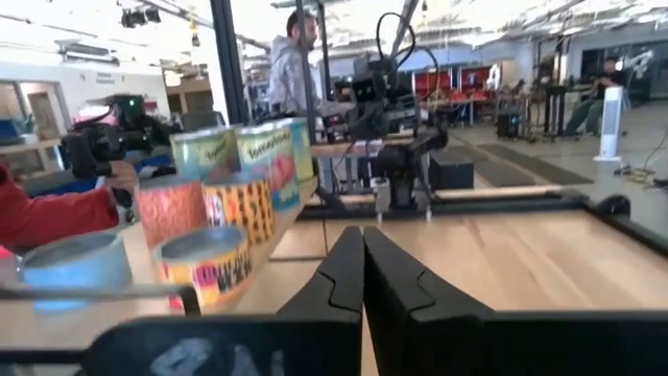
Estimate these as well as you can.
1. How far does the camera sit from the orange-patterned can @ column 209, row 264? A rough figure will do.
0.2 metres
2. whats closer to the camera point column 347, row 278 or point column 598, row 19
point column 347, row 278
3. Does point column 547, row 142 lie farther from the camera than point column 286, row 177?
yes
4. How far away from the viewer does point column 156, row 38 sit? A rough figure will do.
4.8 metres
5. What's the distance between the orange-patterned can @ column 209, row 264 and point column 65, row 74? A rough figure will do.
5.6 metres
6. At what distance from the camera does point column 65, row 74 appear? A rough figure will do.
4.3 metres
